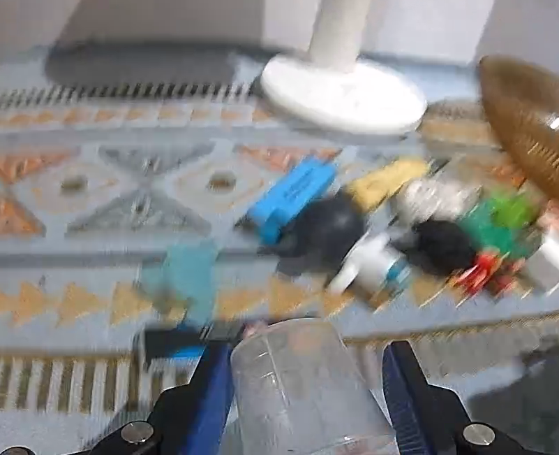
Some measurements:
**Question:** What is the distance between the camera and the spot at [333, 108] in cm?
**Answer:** 34.9 cm

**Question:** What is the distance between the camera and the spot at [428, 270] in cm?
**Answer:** 24.7 cm

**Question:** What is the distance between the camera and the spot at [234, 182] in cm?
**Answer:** 28.4 cm

